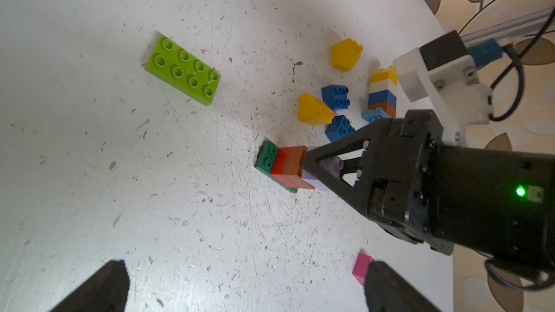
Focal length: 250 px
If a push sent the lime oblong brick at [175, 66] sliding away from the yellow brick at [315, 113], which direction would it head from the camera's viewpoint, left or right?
Left
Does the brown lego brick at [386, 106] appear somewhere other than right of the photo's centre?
No
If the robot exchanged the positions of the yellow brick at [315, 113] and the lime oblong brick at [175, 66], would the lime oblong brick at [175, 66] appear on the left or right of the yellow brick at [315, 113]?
Right
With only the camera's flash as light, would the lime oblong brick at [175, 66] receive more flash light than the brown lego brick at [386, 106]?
Yes
